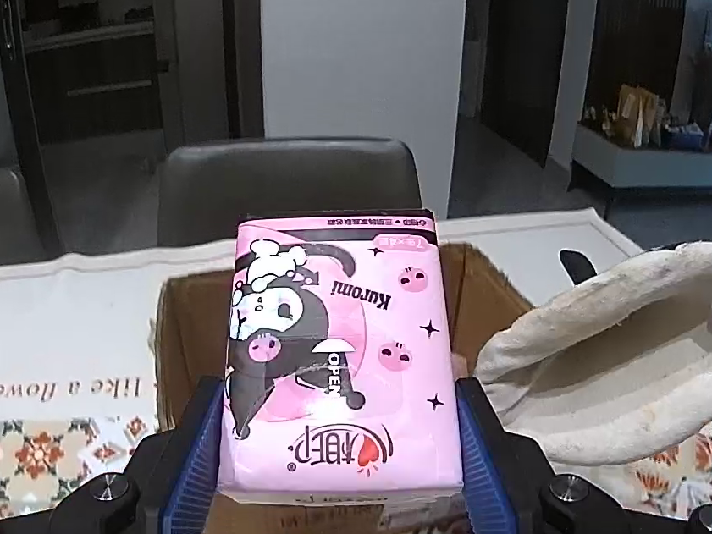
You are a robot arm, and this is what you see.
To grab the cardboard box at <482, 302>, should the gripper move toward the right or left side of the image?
Right.
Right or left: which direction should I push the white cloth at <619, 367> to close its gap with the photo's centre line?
Left.
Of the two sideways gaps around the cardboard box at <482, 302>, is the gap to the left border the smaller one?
No.
